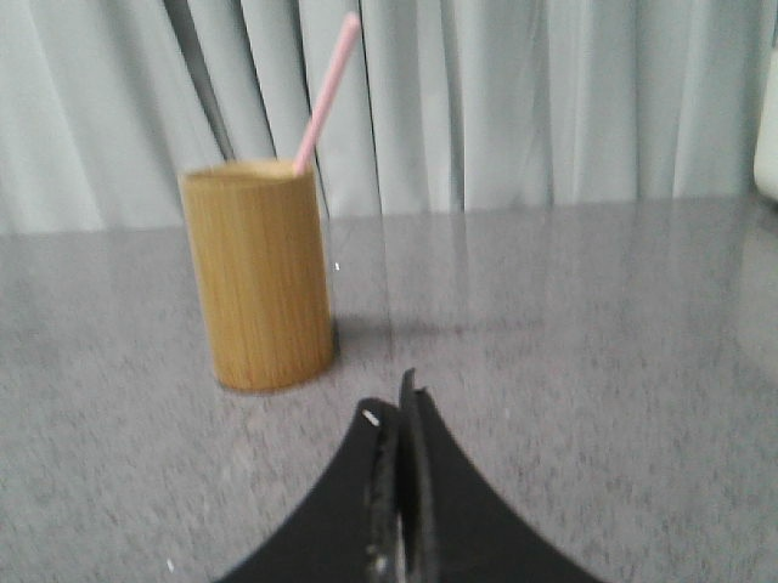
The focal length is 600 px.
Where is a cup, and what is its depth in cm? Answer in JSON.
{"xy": [249, 211], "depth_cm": 33.9}
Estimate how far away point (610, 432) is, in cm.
30.8
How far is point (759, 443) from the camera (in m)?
0.291
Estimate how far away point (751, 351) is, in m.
0.376
